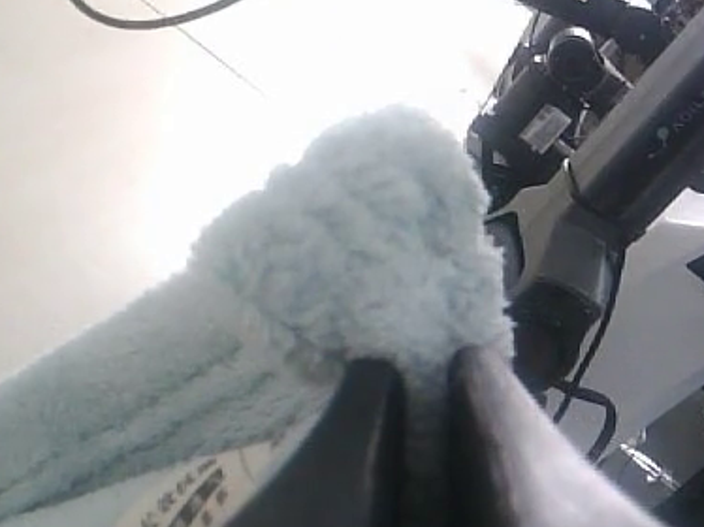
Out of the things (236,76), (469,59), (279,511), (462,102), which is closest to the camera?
(279,511)

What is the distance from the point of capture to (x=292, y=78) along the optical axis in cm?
93.4

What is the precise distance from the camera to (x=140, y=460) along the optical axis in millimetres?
131

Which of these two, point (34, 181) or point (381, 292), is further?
point (34, 181)

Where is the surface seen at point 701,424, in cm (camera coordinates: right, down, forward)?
(116.8, 53.9, 306.8)

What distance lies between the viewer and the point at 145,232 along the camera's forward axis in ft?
2.007

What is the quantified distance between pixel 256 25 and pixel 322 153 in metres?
0.898

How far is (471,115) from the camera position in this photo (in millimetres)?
1201

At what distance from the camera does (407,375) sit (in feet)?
0.376

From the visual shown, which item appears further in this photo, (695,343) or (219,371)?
(695,343)

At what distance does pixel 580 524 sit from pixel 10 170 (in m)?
0.559

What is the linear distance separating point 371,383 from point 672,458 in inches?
113.22

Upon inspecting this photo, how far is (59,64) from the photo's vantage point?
0.699 metres

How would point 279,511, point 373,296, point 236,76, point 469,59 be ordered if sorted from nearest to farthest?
point 279,511
point 373,296
point 236,76
point 469,59

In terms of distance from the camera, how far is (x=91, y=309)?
0.533 metres

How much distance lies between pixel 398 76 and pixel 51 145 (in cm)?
59.3

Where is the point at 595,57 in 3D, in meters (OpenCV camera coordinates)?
(0.302, -0.256, 1.121)

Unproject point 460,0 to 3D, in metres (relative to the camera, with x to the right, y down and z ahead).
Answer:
(0.194, -0.473, 1.639)

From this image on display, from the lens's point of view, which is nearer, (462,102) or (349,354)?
(349,354)

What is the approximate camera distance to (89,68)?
0.719 metres

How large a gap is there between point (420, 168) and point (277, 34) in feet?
2.977

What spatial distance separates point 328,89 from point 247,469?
34.27 inches

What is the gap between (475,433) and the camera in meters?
0.093
